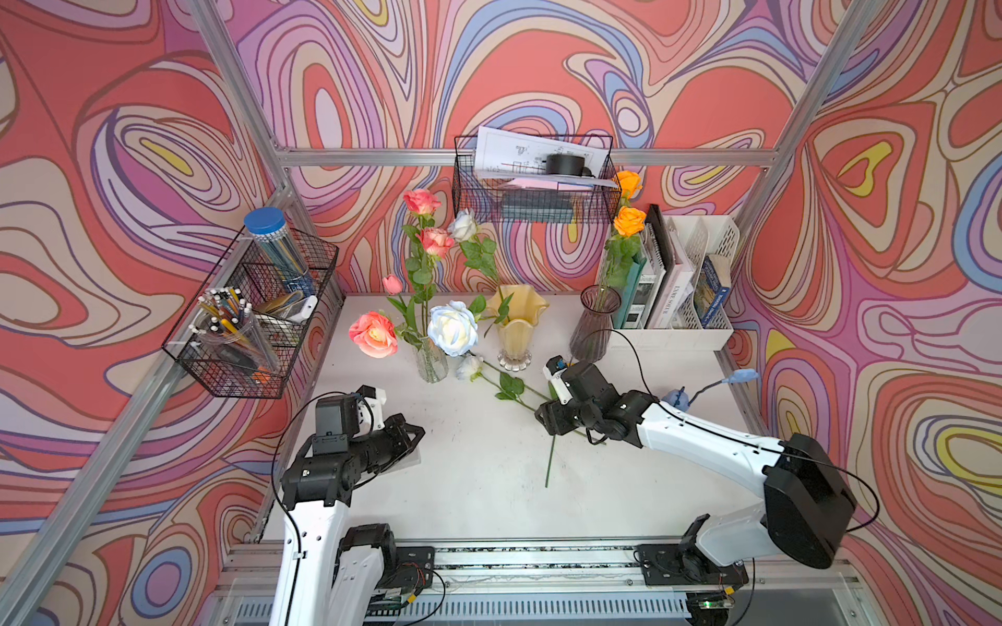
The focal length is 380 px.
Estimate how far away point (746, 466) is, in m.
0.46
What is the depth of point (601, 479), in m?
0.87
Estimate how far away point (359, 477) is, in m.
0.55
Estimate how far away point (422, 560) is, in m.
0.75
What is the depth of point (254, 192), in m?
0.86
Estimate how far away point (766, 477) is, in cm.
43.9
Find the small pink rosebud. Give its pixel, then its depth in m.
(394, 285), 0.821 m
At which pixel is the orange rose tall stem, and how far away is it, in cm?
(629, 189), 86.9 cm
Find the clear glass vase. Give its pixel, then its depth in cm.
(432, 363), 97.8 cm
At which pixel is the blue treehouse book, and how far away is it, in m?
(711, 292), 1.024 m
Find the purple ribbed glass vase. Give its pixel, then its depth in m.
(598, 304), 0.976 m
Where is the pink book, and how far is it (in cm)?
(677, 283), 93.3 cm
